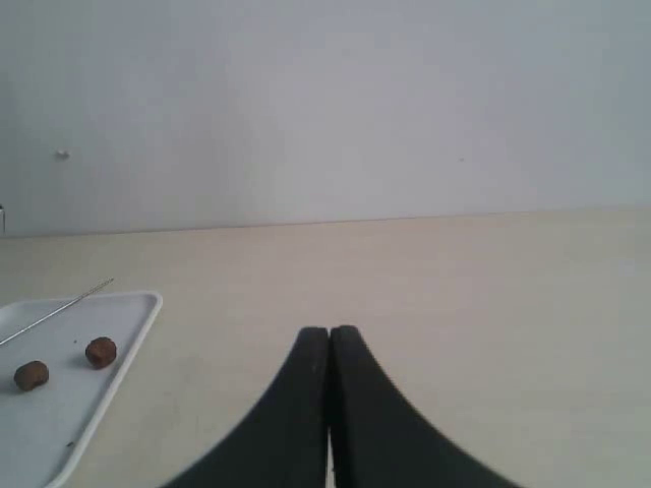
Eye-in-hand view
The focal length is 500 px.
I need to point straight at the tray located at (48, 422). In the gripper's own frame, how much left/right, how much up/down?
You'd move 21.4 centimetres left and 21.0 centimetres down.
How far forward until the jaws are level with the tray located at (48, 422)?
I'd say 21.7 centimetres.
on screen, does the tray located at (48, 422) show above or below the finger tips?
In the shot, the tray located at (48, 422) is below the finger tips.
